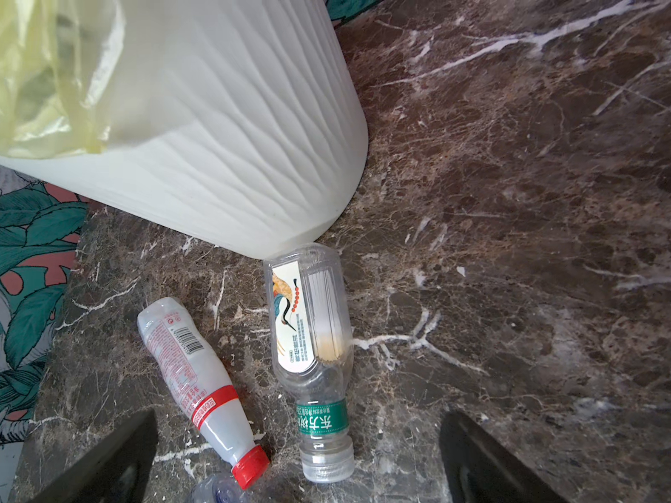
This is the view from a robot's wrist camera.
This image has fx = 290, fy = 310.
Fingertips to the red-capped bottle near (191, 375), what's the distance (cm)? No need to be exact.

About 21 centimeters.

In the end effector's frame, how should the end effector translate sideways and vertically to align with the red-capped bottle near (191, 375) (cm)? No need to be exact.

It's 10 centimeters to the left and 13 centimeters down.

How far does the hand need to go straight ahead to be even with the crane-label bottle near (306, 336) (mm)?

104 millimeters or so.

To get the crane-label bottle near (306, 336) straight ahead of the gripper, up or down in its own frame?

Shift down.

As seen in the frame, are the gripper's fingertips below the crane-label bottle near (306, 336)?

Yes.

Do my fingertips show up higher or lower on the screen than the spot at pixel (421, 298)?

The fingertips are lower in the photo.

